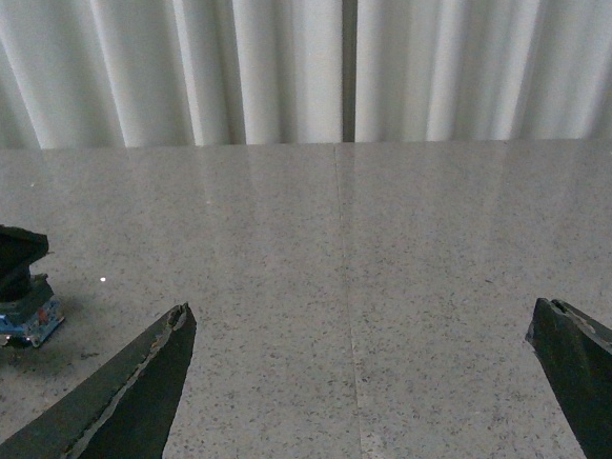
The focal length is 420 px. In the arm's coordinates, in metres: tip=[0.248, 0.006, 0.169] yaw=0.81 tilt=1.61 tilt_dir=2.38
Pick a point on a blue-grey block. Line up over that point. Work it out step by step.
Blue-grey block: at (22, 316)
Spot straight below the gripper: below the image
Offset right in the image ≈ -0.209 m
Offset up in the image ≈ 0.137 m
Image right, in the arm's axes = (cos(yaw), sin(yaw)) = (cos(0.81), sin(0.81)) = (0.689, 0.724)
Image up, in the arm's axes = (-sin(yaw), cos(yaw)) = (-0.724, 0.689)
Move = offset right × image right + offset up × image up = -0.209 × (0.689, 0.724) + 0.137 × (-0.724, 0.689) = (-0.243, -0.057) m
New position = tip + move = (0.248, 0.006) + (-0.243, -0.057) = (0.005, -0.051) m
Distance to move = √((-0.243)² + (-0.057)²) = 0.250 m
Lined up before moving (within 0.02 m)? 0.250 ≥ 0.02, so no
